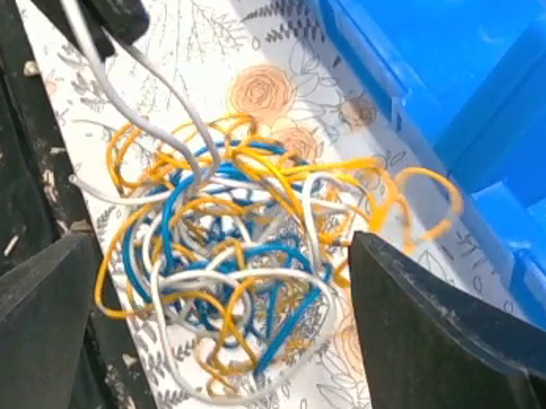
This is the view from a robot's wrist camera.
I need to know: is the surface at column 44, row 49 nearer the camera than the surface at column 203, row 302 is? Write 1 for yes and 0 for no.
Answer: 0
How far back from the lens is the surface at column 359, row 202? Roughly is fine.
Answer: About 31 cm.
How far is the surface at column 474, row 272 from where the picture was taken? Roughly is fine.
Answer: About 28 cm.
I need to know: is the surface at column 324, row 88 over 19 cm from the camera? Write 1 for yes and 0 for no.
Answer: 1
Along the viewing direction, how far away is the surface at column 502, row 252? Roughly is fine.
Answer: About 24 cm.
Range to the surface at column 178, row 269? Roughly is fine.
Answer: About 29 cm.
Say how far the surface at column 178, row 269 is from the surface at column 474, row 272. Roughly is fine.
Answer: About 13 cm.
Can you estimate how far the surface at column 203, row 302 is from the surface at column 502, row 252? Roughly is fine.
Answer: About 13 cm.
